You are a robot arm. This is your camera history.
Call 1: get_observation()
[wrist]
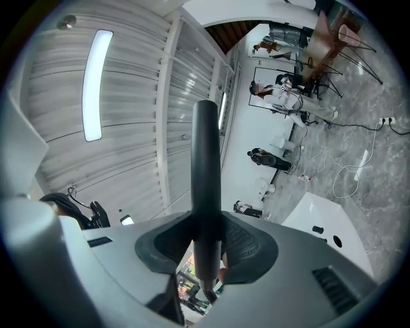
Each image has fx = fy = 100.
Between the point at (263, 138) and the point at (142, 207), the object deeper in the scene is the point at (263, 138).
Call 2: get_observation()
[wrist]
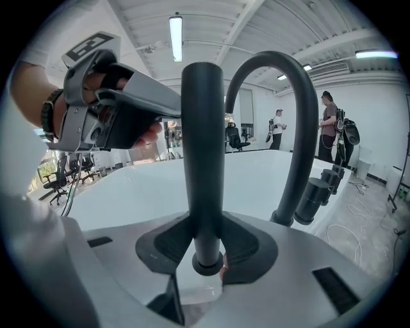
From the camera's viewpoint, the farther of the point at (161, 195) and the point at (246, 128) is the point at (246, 128).
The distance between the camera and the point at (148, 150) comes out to 2.44 m.
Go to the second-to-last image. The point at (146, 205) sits 1.90 m from the camera.
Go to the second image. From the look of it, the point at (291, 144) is 3.16 m from the camera.
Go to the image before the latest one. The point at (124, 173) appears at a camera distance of 1.30 m.
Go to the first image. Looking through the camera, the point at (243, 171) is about 4.26 m away.
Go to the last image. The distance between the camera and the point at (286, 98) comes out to 2.83 m.
